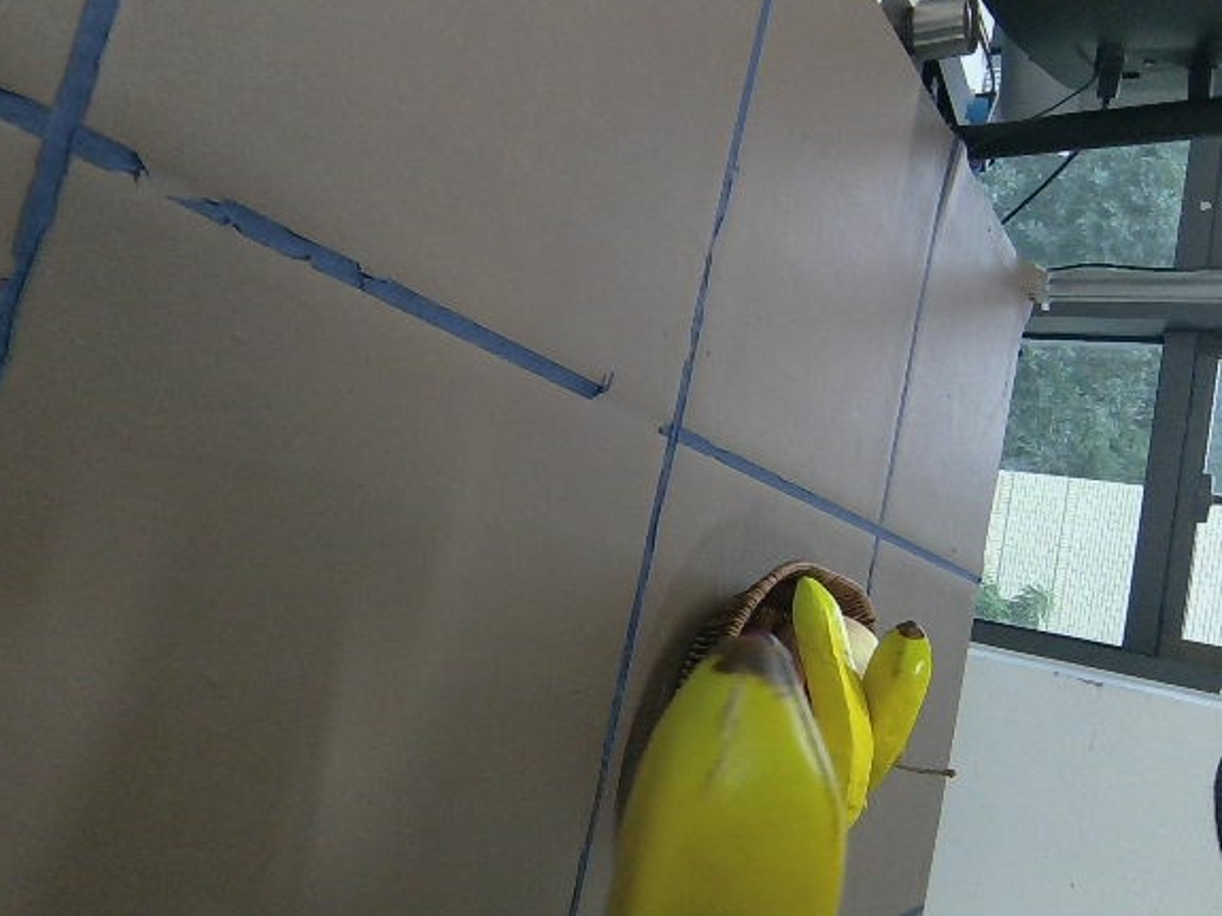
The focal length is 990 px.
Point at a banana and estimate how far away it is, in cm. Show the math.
Location: (897, 672)
Opposite edges: (865, 695), (917, 715)
Apparent span = √((917 - 865)² + (715 - 695)²) = 56 px
Real span ≈ 3.8 cm
Depth = focal length × real span / apparent span = 990 × 3.8 / 56 = 67.2 cm
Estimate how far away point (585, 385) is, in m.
0.531
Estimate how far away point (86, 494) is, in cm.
32.0
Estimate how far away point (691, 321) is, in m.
0.611
